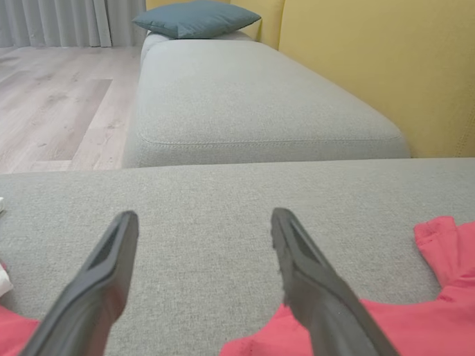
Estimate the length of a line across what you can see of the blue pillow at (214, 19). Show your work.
Actual size ≈ 65.0 cm
Edges: (133, 19), (260, 19)
Size in the image = 260 - 133 = 127 px
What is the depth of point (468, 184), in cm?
39.3
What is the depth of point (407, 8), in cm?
71.6
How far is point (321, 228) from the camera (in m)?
0.31
